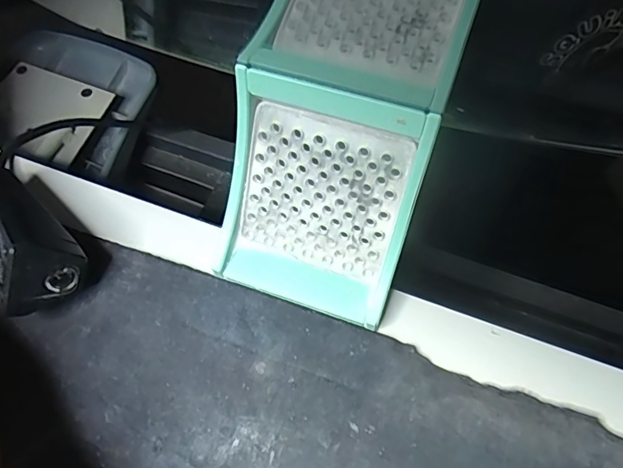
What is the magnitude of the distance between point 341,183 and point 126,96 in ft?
0.852

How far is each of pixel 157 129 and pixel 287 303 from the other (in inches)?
8.86

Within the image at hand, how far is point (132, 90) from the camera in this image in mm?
377

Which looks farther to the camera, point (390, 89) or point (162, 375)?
point (162, 375)

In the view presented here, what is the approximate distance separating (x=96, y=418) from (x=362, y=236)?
0.129 meters

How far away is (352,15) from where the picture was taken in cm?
18.5

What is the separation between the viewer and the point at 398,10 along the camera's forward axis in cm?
18.4

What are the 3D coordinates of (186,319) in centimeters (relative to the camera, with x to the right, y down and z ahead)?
(-5.3, 3.7, 20.6)

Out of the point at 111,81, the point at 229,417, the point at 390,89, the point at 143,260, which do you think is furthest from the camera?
the point at 111,81

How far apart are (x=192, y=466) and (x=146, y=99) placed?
0.269 metres

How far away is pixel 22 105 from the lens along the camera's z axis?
36.2 centimetres

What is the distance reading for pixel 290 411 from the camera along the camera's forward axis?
0.620 feet

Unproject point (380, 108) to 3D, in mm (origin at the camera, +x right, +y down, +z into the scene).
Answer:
(24, -43, 166)

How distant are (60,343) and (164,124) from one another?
0.214 metres

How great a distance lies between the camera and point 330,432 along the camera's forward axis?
185 millimetres

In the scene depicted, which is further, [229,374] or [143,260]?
[143,260]

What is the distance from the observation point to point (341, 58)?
0.181 metres

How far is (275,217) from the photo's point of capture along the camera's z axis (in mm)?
206

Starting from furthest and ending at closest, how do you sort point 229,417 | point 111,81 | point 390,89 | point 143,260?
point 111,81 > point 143,260 > point 229,417 > point 390,89

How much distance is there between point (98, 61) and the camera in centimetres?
38.7

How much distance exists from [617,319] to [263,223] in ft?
0.771

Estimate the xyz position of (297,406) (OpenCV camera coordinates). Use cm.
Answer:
(-0.6, 6.8, 18.9)
